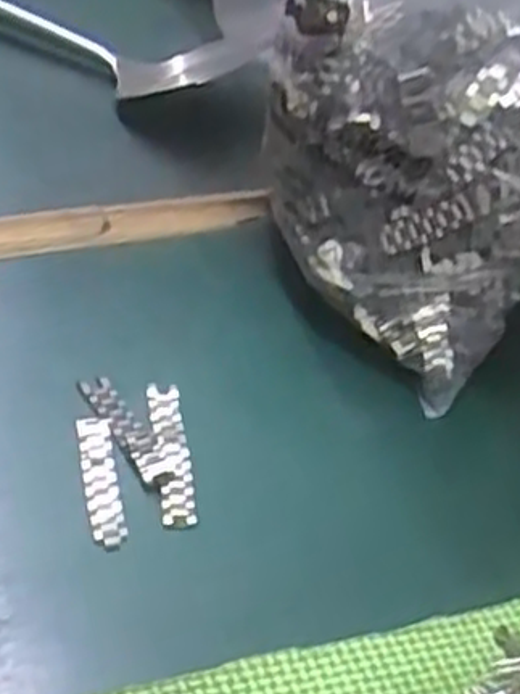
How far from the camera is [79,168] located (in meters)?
0.58

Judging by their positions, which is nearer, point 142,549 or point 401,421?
point 142,549

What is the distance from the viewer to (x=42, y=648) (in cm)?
33.9

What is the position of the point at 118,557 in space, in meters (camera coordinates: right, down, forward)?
(-0.052, 0.077, 0.374)

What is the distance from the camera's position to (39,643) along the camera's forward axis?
34.0 cm

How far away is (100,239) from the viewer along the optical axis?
1.729ft

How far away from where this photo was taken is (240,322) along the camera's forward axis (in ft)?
1.56

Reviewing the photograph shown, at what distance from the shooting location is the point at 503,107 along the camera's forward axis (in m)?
0.43

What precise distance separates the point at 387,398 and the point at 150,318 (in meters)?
0.11

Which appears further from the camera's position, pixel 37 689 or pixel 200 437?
pixel 200 437

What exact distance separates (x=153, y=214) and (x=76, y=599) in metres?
0.25

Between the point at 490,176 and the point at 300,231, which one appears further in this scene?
the point at 300,231

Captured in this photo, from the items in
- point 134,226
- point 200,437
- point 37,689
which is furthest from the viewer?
point 134,226

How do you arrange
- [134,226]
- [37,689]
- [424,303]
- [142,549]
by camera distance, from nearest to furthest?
[37,689], [142,549], [424,303], [134,226]

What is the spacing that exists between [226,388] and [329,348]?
58 mm

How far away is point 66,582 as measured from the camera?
0.36 m

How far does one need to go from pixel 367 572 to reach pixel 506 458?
3.55 inches

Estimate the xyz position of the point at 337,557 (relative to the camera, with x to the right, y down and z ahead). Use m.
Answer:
(0.031, 0.085, 0.416)

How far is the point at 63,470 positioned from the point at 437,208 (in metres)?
0.19

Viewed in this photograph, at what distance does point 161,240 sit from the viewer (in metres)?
0.54

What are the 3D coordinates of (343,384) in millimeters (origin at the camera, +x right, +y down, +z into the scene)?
(37, 17, 466)

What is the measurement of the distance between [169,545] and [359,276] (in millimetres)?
154

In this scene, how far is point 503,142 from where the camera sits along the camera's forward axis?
1.426 feet
